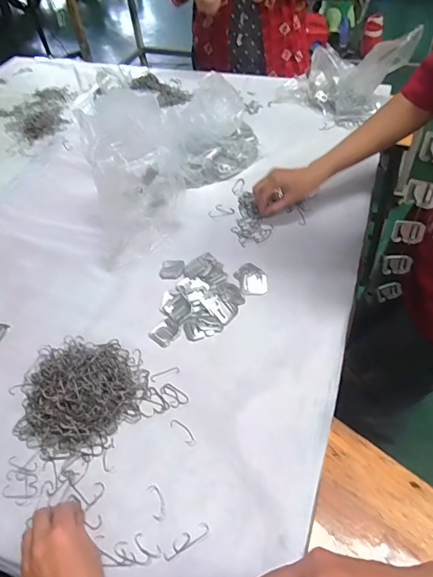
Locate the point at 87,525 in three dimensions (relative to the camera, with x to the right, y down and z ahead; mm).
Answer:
(-148, 273, 473)

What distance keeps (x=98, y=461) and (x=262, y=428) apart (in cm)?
21.2

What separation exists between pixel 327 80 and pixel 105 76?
0.59m

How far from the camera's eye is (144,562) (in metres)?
0.45

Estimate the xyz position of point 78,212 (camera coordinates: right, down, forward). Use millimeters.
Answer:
(-291, -159, 865)

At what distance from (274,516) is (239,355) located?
8.45 inches

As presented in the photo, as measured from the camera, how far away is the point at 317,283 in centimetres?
69.6

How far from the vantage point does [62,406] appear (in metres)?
0.53

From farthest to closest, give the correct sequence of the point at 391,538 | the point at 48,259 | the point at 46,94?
1. the point at 46,94
2. the point at 48,259
3. the point at 391,538

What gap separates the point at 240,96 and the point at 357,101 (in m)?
0.32

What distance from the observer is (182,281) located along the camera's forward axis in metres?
0.70

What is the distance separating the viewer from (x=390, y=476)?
2.117 ft

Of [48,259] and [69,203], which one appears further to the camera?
[69,203]

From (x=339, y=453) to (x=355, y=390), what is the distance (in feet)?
0.88

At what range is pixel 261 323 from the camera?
25.37 inches

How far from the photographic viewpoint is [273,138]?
1.02m

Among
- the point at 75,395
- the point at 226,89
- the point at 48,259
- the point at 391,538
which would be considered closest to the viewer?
the point at 75,395

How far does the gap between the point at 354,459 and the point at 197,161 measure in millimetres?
631

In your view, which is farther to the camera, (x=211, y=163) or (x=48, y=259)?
(x=211, y=163)

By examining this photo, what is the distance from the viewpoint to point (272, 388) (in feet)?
1.86

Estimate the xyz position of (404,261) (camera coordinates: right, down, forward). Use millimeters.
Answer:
(295, -43, 647)

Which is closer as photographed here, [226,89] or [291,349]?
[291,349]

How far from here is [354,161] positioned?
2.508 feet
